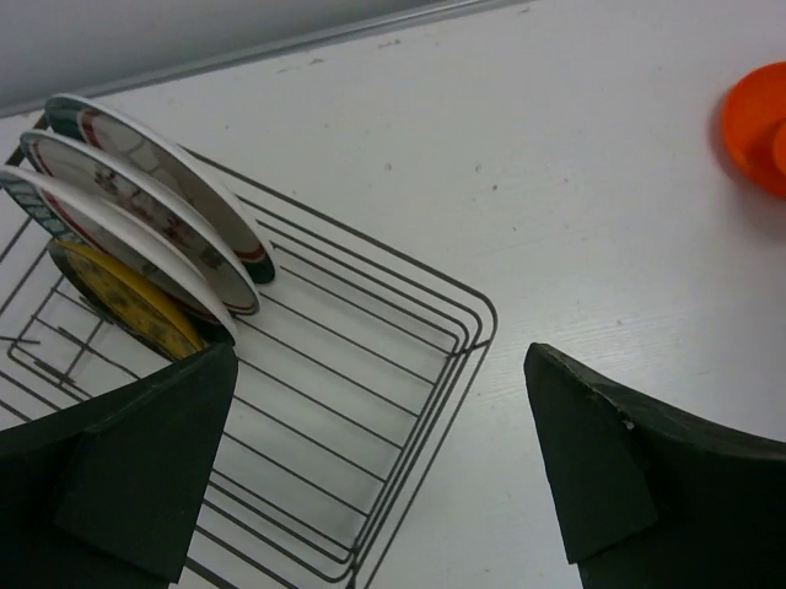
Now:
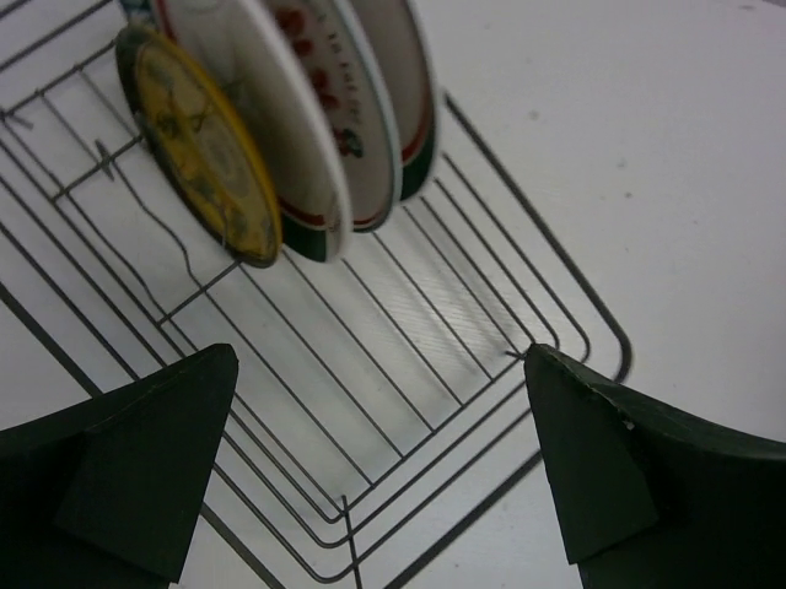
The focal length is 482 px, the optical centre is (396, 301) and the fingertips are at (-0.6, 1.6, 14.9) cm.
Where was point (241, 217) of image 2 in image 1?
[188, 343]
